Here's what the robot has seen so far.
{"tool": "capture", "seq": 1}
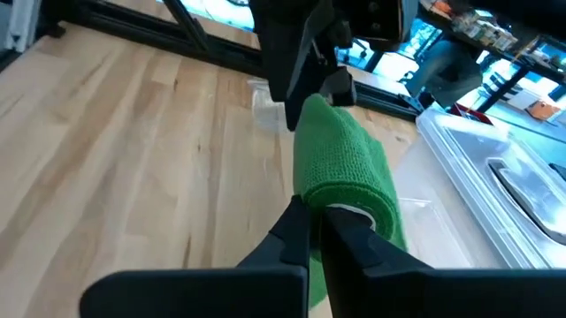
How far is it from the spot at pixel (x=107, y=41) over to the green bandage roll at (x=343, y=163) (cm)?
50.8cm
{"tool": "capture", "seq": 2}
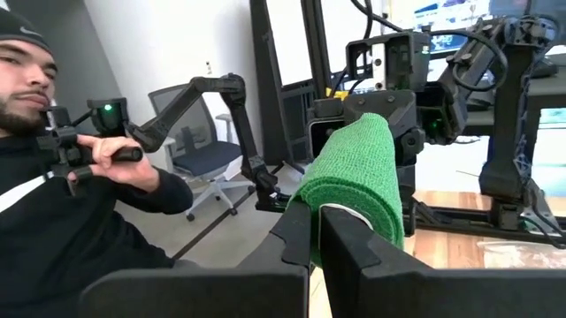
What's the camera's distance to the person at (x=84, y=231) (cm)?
58.2cm
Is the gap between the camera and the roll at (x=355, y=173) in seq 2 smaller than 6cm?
no
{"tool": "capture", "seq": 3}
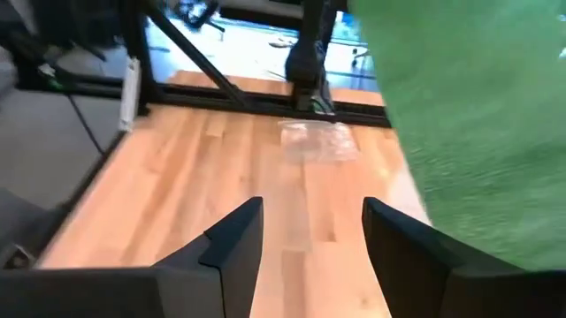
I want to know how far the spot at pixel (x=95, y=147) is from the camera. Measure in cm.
53.6cm
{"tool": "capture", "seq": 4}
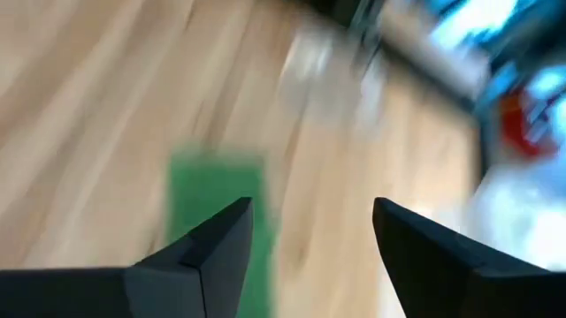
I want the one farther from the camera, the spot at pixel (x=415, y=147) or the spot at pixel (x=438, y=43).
the spot at pixel (x=438, y=43)
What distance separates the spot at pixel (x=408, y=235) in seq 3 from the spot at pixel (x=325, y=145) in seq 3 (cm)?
55.5cm
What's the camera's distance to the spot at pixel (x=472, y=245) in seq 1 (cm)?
28.2cm
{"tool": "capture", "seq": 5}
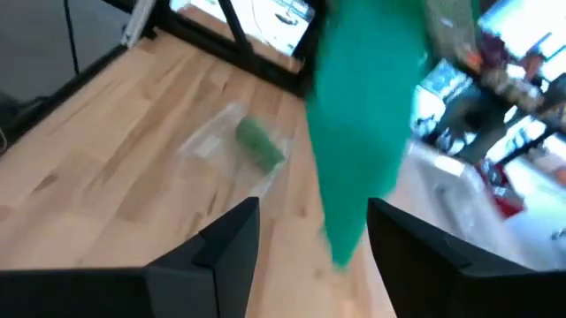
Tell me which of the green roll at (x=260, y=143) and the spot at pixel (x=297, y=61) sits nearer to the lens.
the green roll at (x=260, y=143)
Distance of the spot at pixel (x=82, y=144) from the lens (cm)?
38.0cm
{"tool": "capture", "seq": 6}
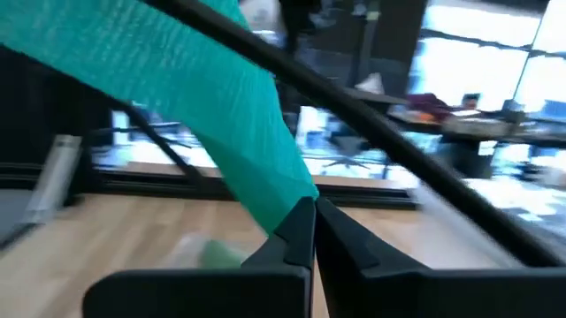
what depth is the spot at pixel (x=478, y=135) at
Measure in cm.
207.8cm
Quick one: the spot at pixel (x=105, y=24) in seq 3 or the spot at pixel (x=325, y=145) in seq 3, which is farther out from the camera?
the spot at pixel (x=105, y=24) in seq 3
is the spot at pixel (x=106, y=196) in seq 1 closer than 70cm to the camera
yes
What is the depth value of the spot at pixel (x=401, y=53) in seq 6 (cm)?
273.6cm
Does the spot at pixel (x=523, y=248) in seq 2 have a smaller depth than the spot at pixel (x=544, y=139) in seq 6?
yes
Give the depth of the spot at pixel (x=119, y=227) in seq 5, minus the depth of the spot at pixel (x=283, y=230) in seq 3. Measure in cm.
-11.1cm
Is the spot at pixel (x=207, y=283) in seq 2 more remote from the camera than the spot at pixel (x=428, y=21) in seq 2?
no
